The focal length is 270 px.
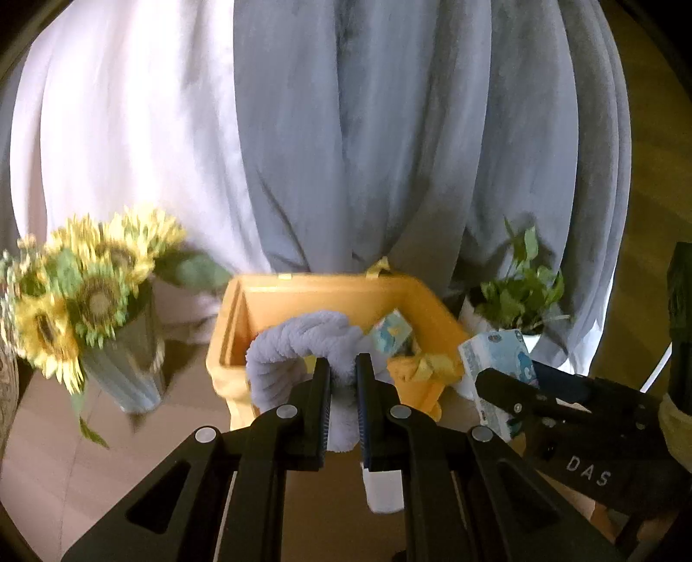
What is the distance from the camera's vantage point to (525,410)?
99 millimetres

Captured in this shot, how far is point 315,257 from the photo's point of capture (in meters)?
0.381

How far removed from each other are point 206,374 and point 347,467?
10.01 inches

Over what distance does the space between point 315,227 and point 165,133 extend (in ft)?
0.799

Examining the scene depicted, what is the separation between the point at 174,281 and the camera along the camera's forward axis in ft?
0.983

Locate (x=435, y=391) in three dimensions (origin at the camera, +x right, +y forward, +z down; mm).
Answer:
(114, 297, 120)

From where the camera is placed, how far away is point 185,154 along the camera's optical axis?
24.9 cm

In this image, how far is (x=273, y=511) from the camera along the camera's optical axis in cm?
4.1

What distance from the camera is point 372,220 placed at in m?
0.370

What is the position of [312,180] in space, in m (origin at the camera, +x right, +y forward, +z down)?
(-0.037, 0.304, -0.139)

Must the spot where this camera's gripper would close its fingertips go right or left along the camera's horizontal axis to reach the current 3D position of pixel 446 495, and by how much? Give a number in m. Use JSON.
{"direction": "right", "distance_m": 0.023}

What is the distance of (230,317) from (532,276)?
0.382 metres

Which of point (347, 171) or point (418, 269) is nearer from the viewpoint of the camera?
point (347, 171)

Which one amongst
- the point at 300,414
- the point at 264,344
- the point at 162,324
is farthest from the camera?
the point at 162,324

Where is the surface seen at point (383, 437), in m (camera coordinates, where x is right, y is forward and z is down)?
(0.012, 0.068, 0.041)

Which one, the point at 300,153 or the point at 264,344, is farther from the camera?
the point at 300,153

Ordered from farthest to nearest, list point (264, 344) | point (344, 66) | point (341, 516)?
point (344, 66) > point (341, 516) > point (264, 344)

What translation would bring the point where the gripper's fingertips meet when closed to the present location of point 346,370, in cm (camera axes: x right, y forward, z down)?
(0.2, -1.5, 0.0)

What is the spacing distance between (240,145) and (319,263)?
220 millimetres

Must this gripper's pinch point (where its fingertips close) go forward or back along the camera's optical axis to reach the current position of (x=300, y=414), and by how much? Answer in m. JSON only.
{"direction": "back", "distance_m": 0.054}

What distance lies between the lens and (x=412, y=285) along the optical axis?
41.1 cm

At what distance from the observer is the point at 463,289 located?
0.511 m

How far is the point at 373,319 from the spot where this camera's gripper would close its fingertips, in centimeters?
30.1

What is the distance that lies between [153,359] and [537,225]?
582 mm

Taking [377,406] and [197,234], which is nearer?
[377,406]

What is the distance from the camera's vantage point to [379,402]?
3.24 inches

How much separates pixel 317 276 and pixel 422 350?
0.188 meters
